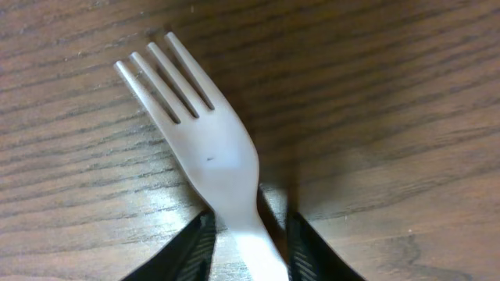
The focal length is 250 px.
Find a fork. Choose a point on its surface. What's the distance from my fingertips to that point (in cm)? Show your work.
Where the fingertips would meet: pixel (247, 232), depth ≈ 9.5 cm
Fork: pixel (200, 125), depth ≈ 8.0 cm
Forward = object depth - fingertip depth = 8.0 - 9.5 = -1.5 cm
Right of the fingertips ≈ -1.5 cm
Down from the fingertips ≈ -3.9 cm
Distance = √(forward² + right² + down²) = √((-1.5)² + (-1.5)² + (-3.9)²) = 4.4 cm
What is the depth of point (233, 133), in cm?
8.1
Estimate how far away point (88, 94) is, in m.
0.080
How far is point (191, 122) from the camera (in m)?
0.080
